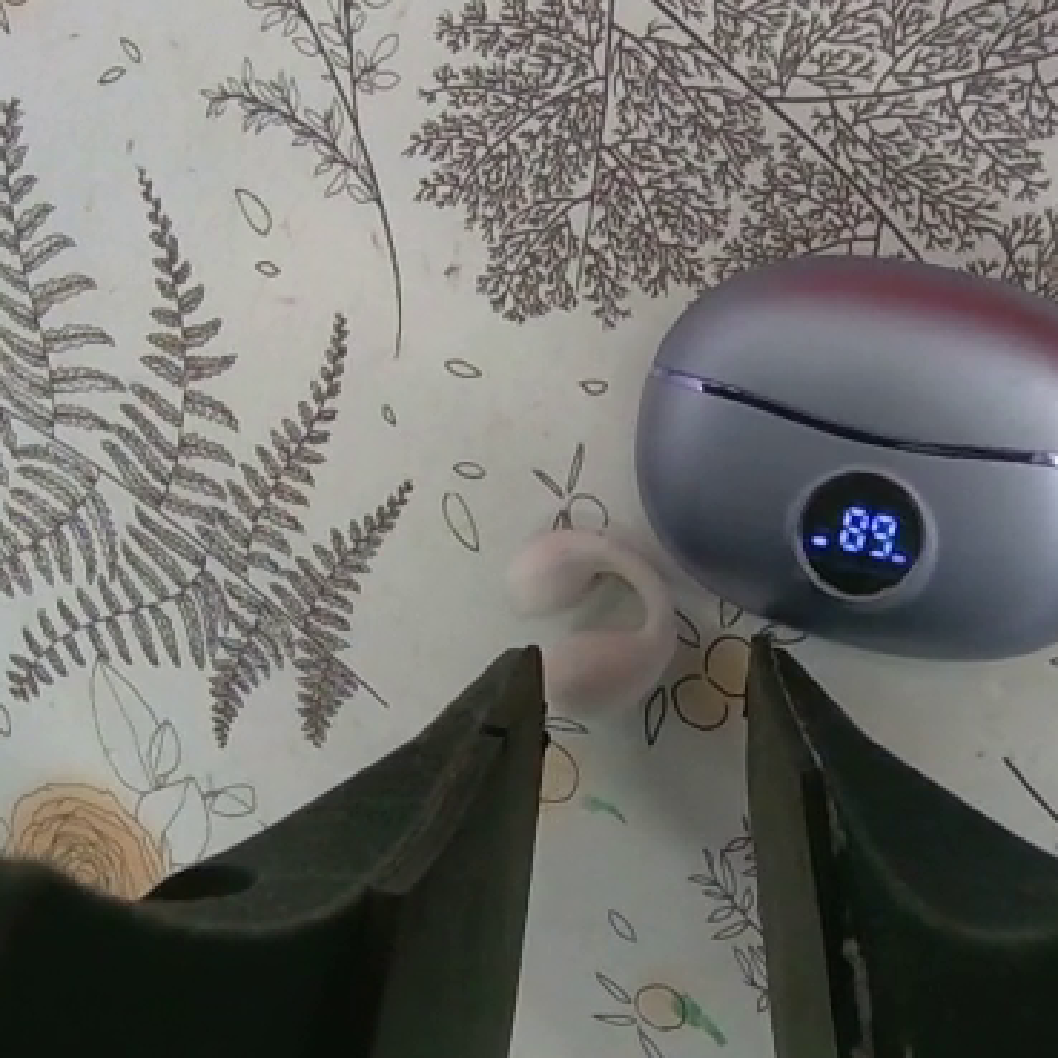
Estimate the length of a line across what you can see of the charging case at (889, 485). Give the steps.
True size ≈ 4.6 cm
Edges: (850, 643), (943, 270)
Size in the image = √((943 − 850)² + (643 − 270)²) = 384 px
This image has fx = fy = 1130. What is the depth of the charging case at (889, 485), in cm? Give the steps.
Depth = focal length × true size / size in the image = 1130 × 4.6 / 384 = 13.5 cm
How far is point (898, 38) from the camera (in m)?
0.148
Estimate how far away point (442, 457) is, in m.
0.176
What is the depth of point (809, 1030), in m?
0.094
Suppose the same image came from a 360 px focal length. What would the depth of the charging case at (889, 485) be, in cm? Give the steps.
Depth = focal length × true size / size in the image = 360 × 4.6 / 384 = 4.3 cm
